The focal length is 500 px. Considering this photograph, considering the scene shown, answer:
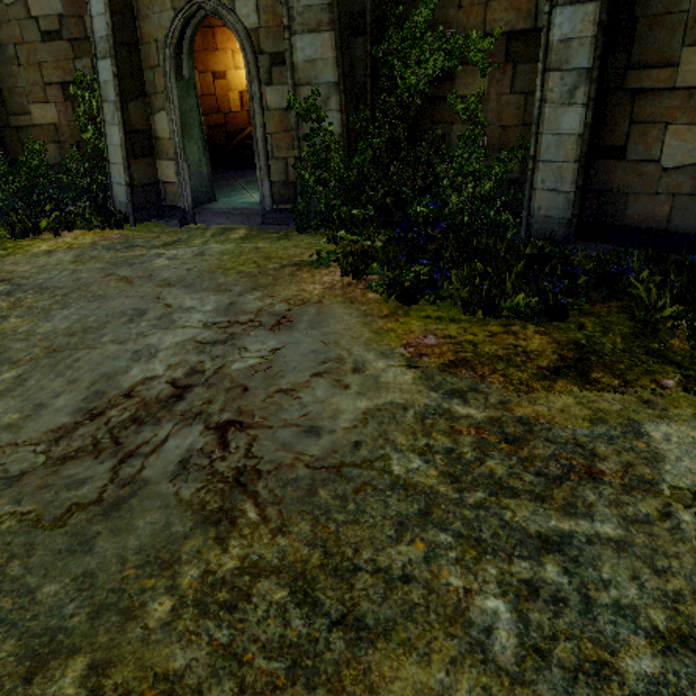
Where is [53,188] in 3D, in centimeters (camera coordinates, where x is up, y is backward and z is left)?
(378, -1105, 694)

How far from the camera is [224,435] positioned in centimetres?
400

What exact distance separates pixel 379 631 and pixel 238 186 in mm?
12076

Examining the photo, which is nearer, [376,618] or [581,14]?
[376,618]

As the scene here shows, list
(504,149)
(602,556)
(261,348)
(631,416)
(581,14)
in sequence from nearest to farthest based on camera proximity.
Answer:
(602,556) < (631,416) < (261,348) < (581,14) < (504,149)

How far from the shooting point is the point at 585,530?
3111 millimetres

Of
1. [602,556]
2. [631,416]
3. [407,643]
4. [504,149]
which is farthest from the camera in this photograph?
[504,149]

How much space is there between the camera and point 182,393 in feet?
14.9

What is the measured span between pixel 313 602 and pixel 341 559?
29 centimetres

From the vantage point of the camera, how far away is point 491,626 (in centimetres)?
269

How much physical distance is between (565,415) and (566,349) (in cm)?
100

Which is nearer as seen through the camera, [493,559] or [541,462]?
[493,559]

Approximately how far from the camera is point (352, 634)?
2670 millimetres

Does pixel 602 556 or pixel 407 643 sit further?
pixel 602 556

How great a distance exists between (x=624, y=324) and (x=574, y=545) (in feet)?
9.40

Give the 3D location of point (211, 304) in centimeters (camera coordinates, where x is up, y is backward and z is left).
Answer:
(58, -617, 172)

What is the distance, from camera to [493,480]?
3.47 m

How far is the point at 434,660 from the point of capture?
256 centimetres

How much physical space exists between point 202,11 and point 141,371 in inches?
279

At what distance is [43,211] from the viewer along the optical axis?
10733mm

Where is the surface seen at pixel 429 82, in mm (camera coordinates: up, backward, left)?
(4503, -8022, -1360)

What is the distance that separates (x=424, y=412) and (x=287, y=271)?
3585 mm

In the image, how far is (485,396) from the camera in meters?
4.24
